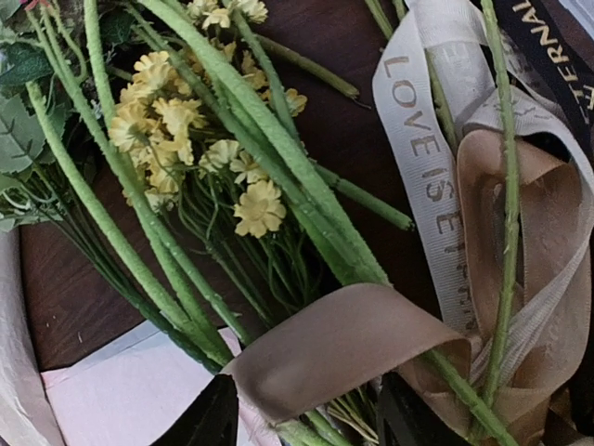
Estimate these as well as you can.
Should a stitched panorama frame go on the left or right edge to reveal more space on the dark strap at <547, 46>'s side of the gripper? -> right
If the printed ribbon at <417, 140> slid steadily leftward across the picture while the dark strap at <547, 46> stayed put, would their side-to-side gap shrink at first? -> no
